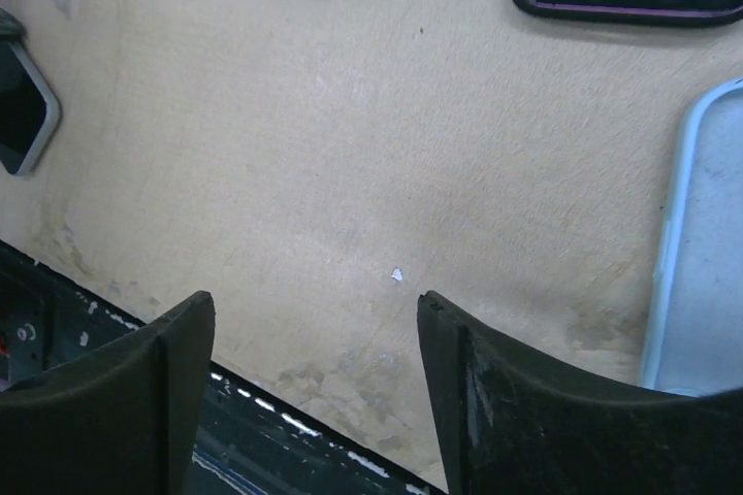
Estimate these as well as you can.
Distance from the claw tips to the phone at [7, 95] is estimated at 27.5 cm.
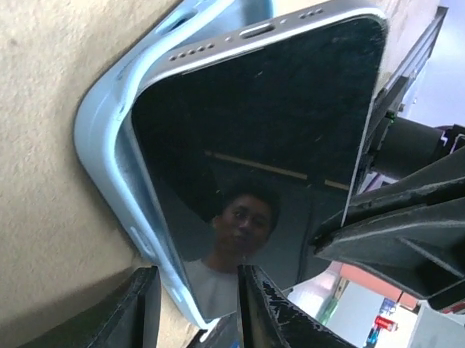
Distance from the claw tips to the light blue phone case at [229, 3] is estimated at 8.6 cm.
